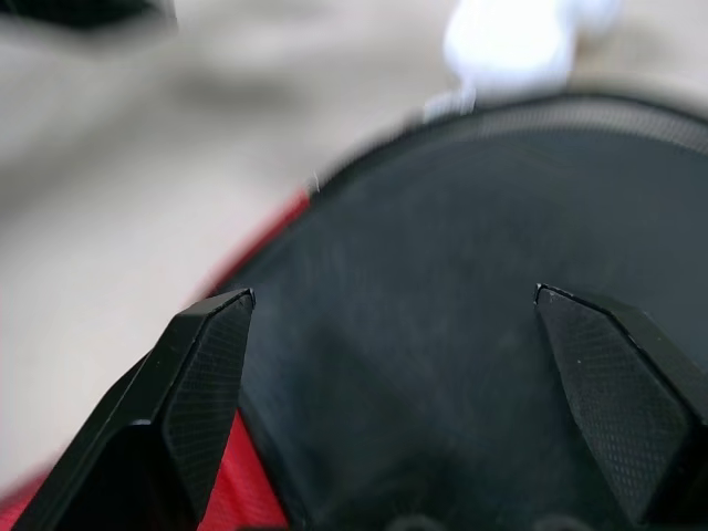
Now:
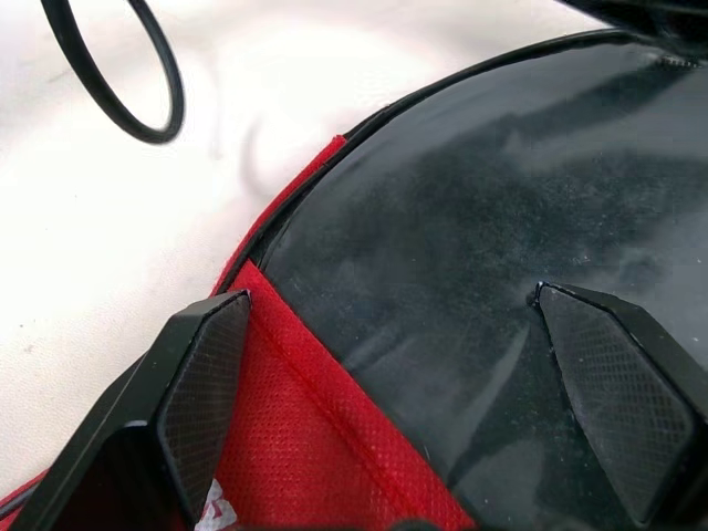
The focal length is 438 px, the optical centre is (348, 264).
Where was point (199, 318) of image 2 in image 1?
on the gripper
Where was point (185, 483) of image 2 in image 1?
on the gripper
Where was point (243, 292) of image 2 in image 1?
on the gripper
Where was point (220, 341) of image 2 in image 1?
on the gripper
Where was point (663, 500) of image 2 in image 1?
on the gripper
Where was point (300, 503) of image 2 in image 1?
out of view
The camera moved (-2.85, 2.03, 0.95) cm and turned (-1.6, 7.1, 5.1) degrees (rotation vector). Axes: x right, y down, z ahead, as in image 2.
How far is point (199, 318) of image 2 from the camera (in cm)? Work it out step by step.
Match in image 1: it moves with the camera, so can't triangulate
Depth ≈ 7.8 cm
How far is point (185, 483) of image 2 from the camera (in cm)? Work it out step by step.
Match in image 1: it moves with the camera, so can't triangulate
Depth ≈ 6.5 cm
